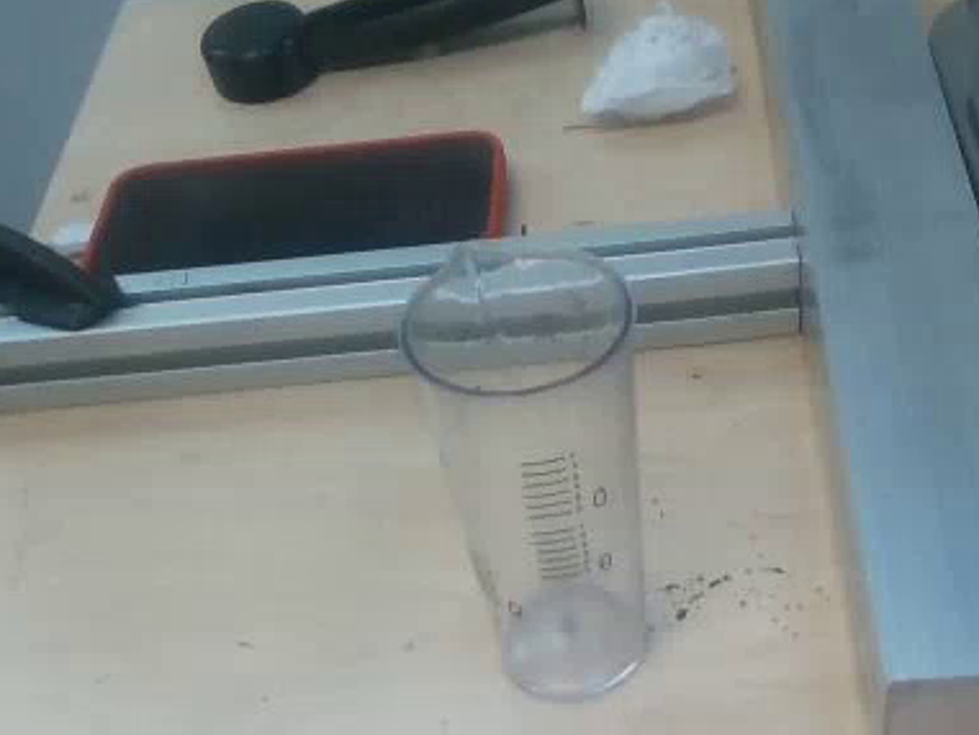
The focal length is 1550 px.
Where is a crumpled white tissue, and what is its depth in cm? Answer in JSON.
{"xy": [659, 62], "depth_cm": 58.0}
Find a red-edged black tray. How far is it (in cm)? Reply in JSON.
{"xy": [291, 199], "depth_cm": 55.4}
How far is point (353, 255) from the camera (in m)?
0.51
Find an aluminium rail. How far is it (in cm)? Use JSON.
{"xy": [255, 319], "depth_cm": 49.2}
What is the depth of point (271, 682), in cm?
42.6
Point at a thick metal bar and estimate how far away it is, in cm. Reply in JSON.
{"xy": [936, 371], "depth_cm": 40.8}
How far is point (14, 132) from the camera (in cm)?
127.1
